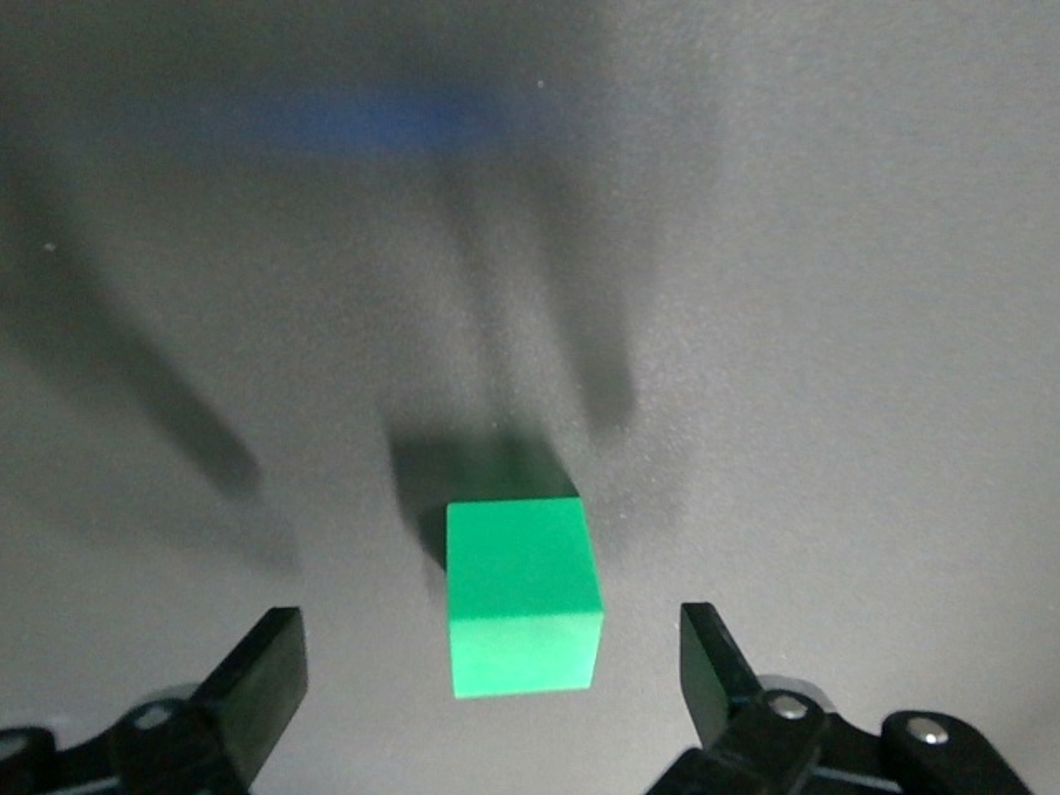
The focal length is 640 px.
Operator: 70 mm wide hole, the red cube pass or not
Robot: I don't see any red cube in this image.
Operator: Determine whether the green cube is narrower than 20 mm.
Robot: No
